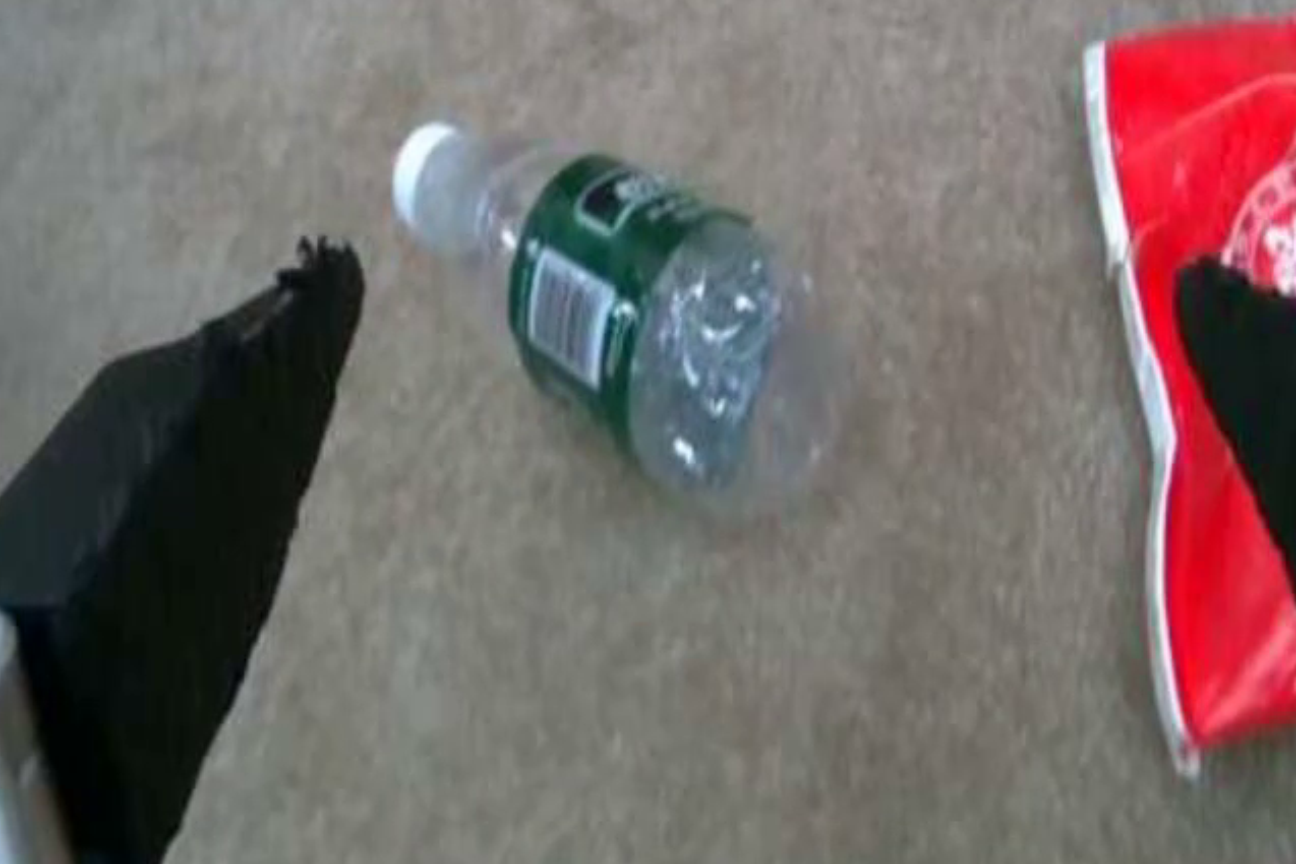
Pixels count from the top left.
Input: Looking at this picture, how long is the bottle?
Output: 17.0 centimetres
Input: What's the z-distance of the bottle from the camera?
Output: 25.6 centimetres
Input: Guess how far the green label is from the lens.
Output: 27.3 centimetres
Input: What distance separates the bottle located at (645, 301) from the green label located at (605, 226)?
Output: 2.5 centimetres
